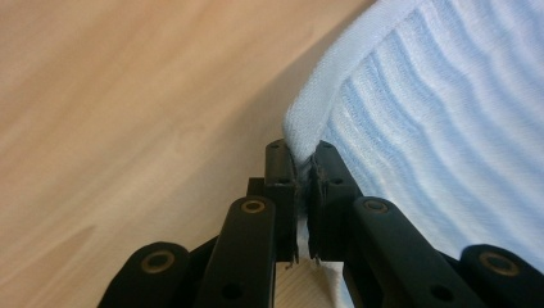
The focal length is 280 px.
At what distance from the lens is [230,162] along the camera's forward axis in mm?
166

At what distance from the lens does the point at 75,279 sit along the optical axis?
156 millimetres

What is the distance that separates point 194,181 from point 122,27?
117 mm

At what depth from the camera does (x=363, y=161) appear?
0.537ft

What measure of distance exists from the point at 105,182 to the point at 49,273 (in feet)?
0.191

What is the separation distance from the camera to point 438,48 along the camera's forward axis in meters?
0.172

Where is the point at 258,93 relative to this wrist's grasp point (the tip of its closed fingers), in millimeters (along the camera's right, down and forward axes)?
(-18, -46, 60)

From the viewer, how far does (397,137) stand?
0.164 meters

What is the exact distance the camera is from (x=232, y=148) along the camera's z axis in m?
0.167

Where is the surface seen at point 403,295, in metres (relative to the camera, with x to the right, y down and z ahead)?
(0.023, 0.025, 0.049)

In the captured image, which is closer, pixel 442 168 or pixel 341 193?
pixel 341 193

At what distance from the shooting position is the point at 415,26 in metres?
0.172

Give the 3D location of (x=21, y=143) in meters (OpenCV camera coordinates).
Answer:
(-0.156, -0.007, 0.172)

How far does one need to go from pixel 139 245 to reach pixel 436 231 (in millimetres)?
168

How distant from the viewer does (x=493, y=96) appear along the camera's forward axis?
16.9 centimetres

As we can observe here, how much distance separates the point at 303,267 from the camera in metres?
0.151

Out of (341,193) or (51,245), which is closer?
(341,193)

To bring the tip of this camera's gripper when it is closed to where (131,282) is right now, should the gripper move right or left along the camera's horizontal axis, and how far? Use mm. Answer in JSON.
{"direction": "left", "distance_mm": 36}

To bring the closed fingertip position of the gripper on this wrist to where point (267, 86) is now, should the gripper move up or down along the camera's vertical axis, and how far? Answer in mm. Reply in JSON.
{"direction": "up", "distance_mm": 50}

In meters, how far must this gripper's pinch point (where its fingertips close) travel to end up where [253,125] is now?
0.065

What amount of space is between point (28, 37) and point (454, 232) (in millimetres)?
294

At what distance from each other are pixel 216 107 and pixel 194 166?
39 mm

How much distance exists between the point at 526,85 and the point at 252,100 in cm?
16.8

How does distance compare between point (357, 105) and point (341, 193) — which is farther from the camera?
point (357, 105)

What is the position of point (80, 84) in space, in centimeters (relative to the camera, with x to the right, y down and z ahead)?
(-12.4, -4.5, 17.9)
